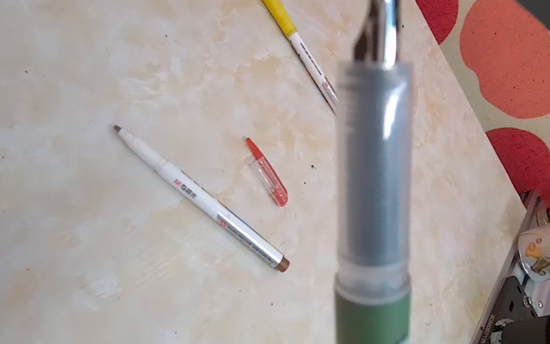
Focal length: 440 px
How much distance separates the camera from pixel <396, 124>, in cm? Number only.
5.5
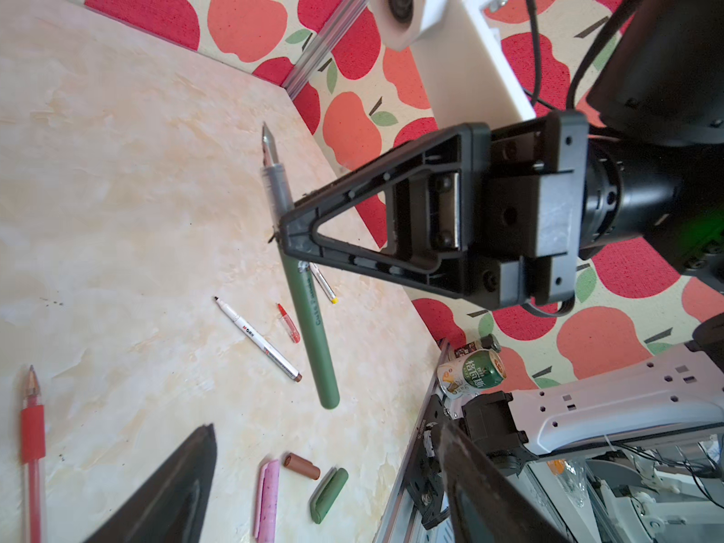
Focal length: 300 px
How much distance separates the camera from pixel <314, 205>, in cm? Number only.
11.9
